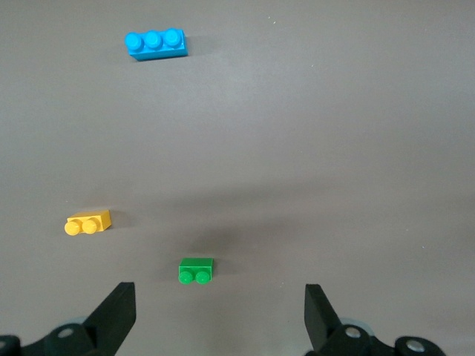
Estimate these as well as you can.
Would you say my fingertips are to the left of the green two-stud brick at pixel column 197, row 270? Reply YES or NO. NO
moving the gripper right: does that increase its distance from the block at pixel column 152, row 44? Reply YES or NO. YES
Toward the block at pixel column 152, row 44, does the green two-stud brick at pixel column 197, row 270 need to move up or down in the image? up
